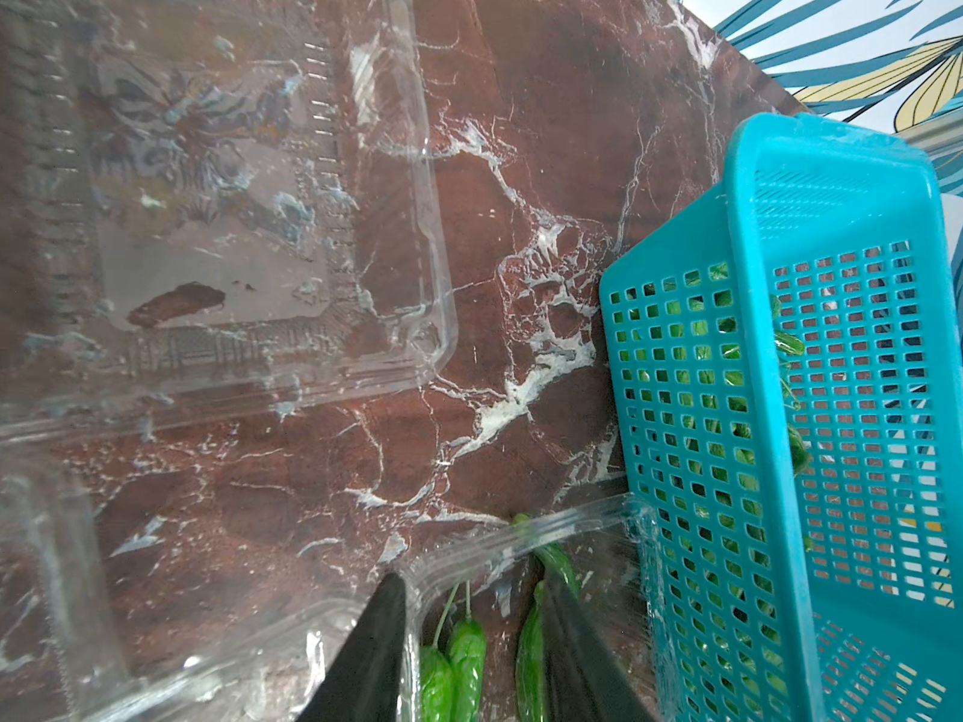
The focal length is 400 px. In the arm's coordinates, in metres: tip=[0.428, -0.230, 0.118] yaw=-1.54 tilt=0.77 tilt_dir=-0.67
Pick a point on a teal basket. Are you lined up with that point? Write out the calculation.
Teal basket: pixel (818, 221)
Going straight down, the gripper lands at: (353, 501)
Error right in the image ~ 0.313 m
Error up in the image ~ 0.161 m
Image right, in the arm's axes = (cos(yaw), sin(yaw)) = (cos(-1.54), sin(-1.54)) = (0.031, -1.000)
Image up, in the arm's axes = (-sin(yaw), cos(yaw)) = (1.000, 0.031)
Move = error right * image right + error up * image up = 0.313 * (0.031, -1.000) + 0.161 * (1.000, 0.031) = (0.171, -0.308) m
New position = tip + move = (0.428, -0.230) + (0.171, -0.308) = (0.599, -0.538) m
Length of the move = sqrt(0.171**2 + (-0.308)**2) = 0.352 m
Lined up (within 0.02 m)? 0.352 >= 0.02, so no
